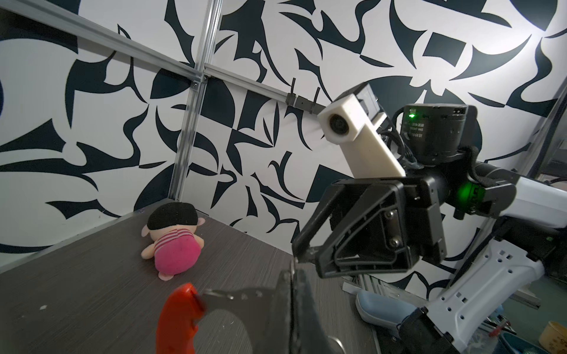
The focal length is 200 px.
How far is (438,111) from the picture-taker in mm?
189

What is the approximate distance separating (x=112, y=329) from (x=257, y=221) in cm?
45.4

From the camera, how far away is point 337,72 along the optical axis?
61.3cm

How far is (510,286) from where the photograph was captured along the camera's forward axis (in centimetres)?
33.5

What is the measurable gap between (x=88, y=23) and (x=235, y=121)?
1.274 feet

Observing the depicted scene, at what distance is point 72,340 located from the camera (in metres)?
0.295

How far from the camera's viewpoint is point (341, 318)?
49.6 cm

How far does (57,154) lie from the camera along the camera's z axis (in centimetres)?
39.5

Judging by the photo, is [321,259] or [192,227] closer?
[321,259]

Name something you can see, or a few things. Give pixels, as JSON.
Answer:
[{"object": "red bar", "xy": [178, 319]}]

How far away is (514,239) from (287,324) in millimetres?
485

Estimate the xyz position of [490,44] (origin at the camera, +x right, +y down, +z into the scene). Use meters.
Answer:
(0.547, -0.321, 0.541)

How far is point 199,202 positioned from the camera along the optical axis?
30.22 inches

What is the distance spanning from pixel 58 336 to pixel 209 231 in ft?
1.135

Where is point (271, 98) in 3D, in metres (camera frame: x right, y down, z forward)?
(-0.064, -0.219, 0.658)

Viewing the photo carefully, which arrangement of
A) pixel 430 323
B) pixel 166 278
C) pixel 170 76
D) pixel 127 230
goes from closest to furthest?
pixel 430 323, pixel 166 278, pixel 127 230, pixel 170 76

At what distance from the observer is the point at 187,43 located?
0.596 meters

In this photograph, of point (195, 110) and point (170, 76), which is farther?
point (195, 110)
